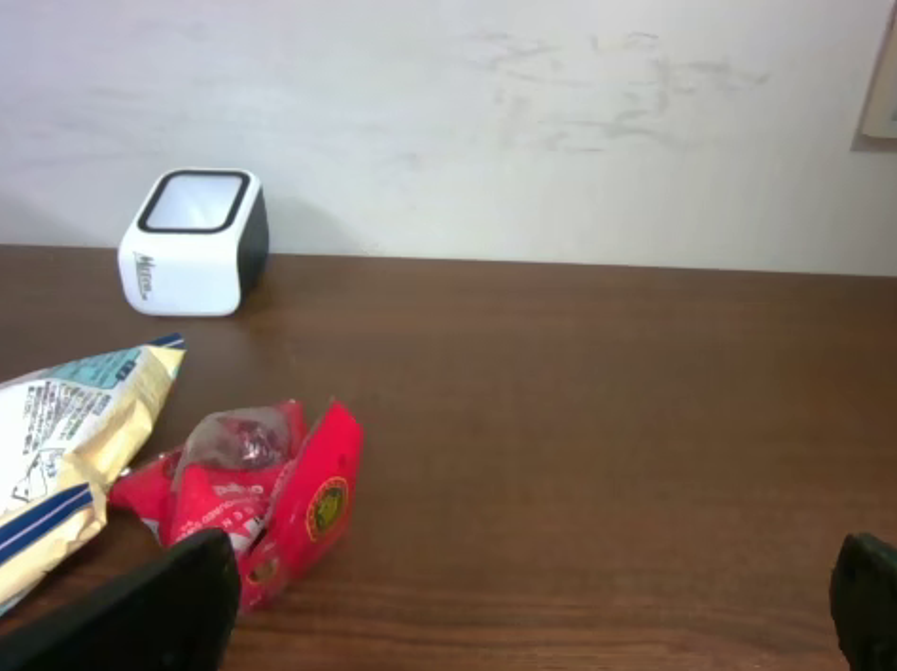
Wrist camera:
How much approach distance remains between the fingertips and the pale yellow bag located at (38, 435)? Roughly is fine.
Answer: 16 cm
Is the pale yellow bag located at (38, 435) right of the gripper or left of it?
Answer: Left
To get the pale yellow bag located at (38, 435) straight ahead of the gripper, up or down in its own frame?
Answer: Down
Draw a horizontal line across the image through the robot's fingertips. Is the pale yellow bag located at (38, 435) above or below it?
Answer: Above
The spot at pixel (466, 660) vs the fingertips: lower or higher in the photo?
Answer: Lower
